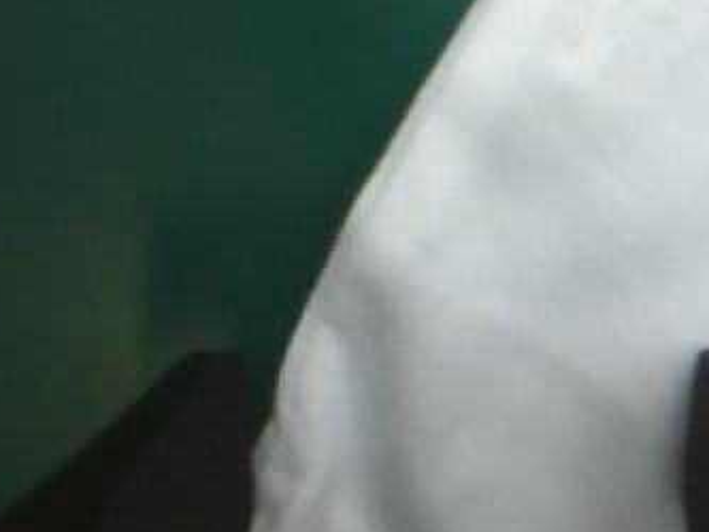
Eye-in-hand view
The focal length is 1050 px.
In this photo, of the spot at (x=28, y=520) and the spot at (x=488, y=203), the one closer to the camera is the spot at (x=28, y=520).
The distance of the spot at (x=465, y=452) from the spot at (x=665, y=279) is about 0.031 m.
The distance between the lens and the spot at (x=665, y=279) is 0.115 m.
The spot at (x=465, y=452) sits 0.125 m from the camera.
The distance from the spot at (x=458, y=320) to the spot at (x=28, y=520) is 0.051 m.
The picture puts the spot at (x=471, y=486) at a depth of 0.126 m.
